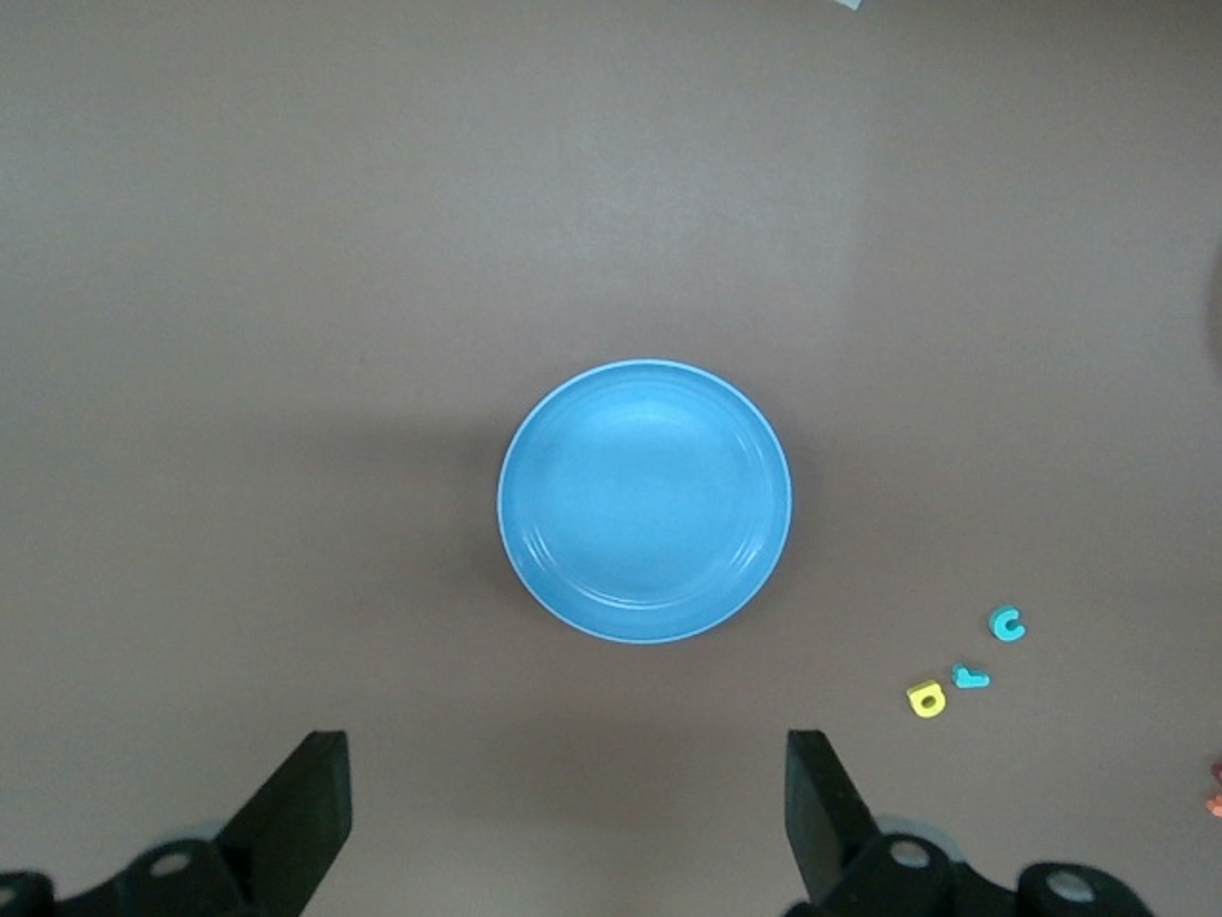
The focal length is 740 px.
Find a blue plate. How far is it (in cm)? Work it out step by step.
Position in the image: (646, 495)
Edge pixels: (499, 501), (791, 501)
Apparent span = 791 - 499 = 292 px
Physical span: about 19.7 cm
Depth = focal length * physical span / apparent span = 740 * 19.7 / 292 = 49.9 cm
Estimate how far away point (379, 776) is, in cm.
56.6
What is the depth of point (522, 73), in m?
0.46
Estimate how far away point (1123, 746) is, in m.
0.58
